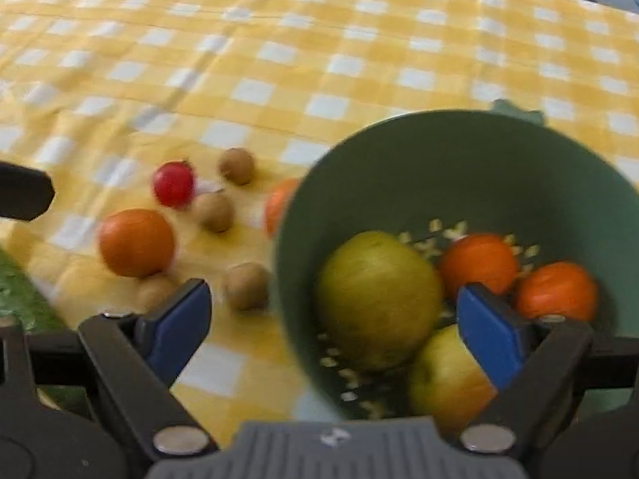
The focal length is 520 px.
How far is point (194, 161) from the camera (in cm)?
36.0
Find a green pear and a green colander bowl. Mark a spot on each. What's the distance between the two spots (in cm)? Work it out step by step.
Green pear: at (379, 295), depth ≈ 22.4 cm
Green colander bowl: at (609, 184), depth ≈ 25.6 cm
Gap in the image plane ≈ 13.8 cm
Depth gap = 25.6 - 22.4 = 3.2 cm
Straight-line distance = √(gap in the image plane² + depth gap²) = √(13.8² + 3.2²) = 14.2 cm
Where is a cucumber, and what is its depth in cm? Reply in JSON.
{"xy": [1, 286], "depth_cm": 24.3}
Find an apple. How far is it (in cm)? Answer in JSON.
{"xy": [449, 382], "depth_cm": 20.2}
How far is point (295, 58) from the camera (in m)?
0.450
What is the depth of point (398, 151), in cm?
28.2
